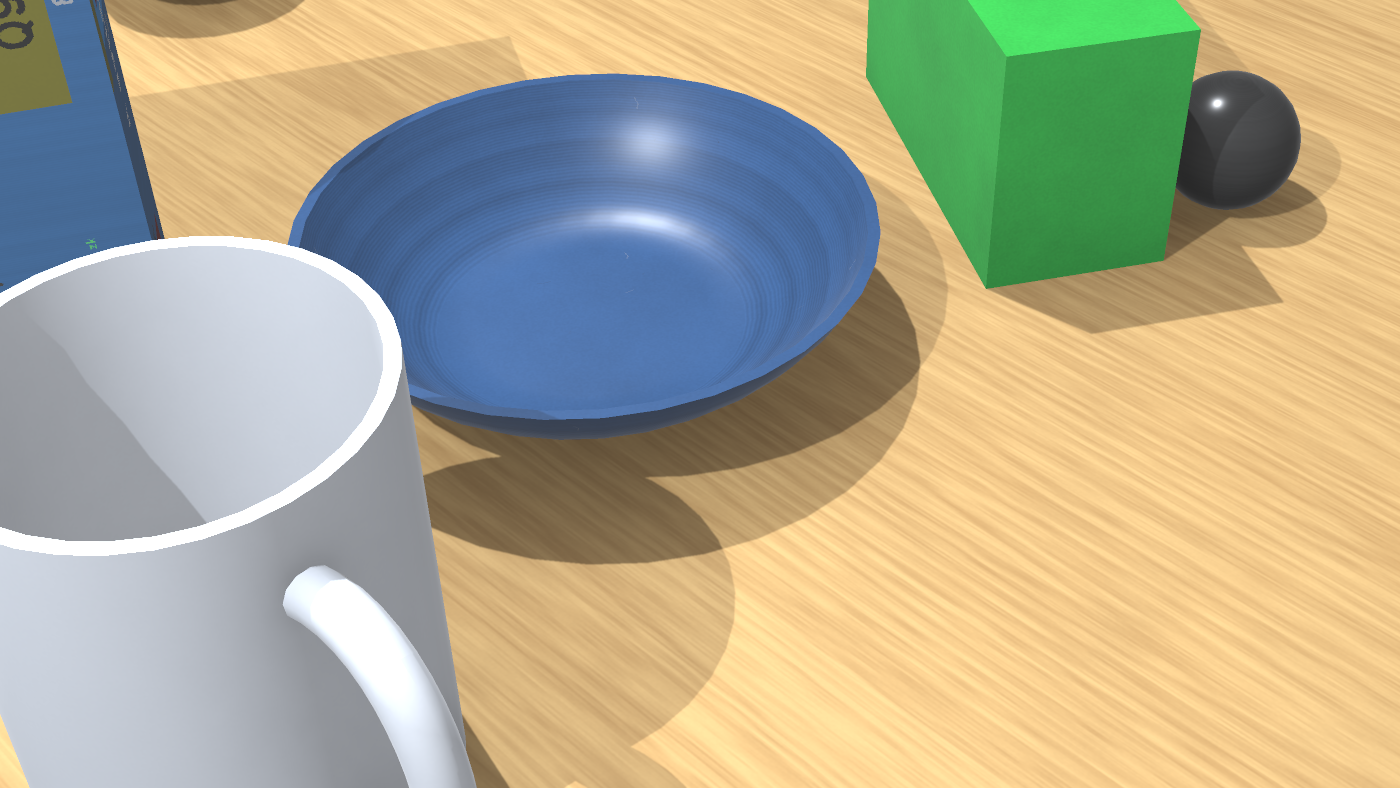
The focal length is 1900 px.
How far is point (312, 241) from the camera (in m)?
0.467
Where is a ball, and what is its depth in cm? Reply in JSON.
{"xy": [1237, 141], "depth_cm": 49.3}
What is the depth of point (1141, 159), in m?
0.478
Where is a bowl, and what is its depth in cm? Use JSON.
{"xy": [598, 249], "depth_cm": 50.5}
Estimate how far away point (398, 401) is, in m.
0.311
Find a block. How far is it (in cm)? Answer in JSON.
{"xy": [1041, 124], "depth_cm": 46.5}
